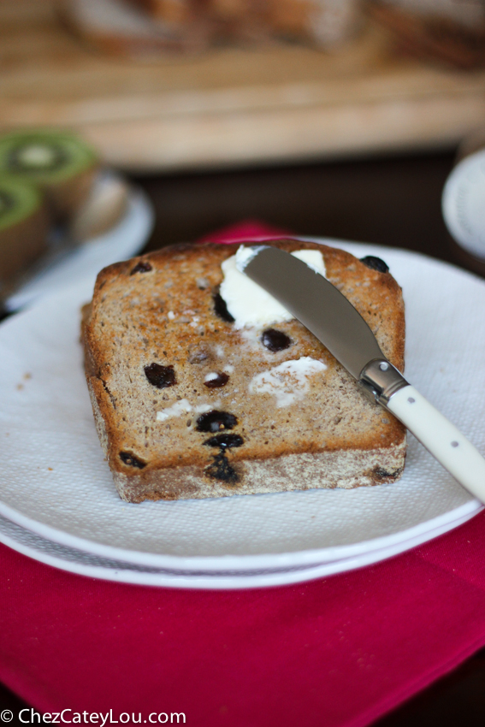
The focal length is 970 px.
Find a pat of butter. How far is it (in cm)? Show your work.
Position in the image: (254, 295)
Endpoints: (227, 306), (322, 260)
Apparent span = √((322 − 227)² + (306 − 260)²) = 106 px
Actual span ≈ 3.4 cm
Distance from the camera = focal length × actual span ÷ apparent span = 970 × 3.4 ÷ 106 = 31.1 cm
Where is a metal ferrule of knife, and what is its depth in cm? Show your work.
Position in the image: (381, 381)
Endpoints: (364, 366), (395, 392)
Apparent span = √((395 − 364)² + (392 − 366)²) = 40 px
Actual span ≈ 1.2 cm
Distance from the camera = focal length × actual span ÷ apparent span = 970 × 1.2 ÷ 40 = 29.1 cm
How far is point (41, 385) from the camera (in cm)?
33.7
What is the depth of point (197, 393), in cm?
29.7
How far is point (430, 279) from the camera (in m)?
0.366
